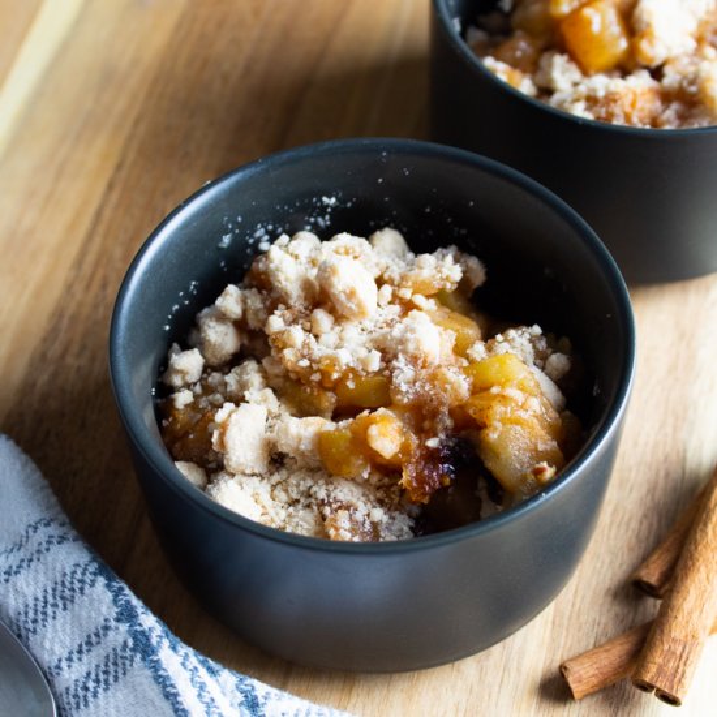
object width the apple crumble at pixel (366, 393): 9 cm.
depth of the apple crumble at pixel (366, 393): 43 cm.
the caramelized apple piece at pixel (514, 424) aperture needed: 2 cm.
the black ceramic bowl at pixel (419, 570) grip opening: 11 cm.
